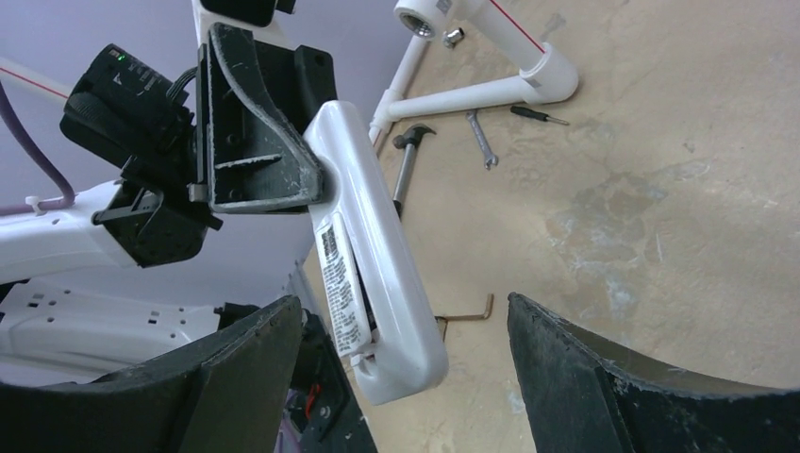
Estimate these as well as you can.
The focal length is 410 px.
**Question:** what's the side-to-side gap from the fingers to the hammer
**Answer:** right by 0.2 cm

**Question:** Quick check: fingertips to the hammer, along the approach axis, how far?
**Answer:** approx. 39.8 cm

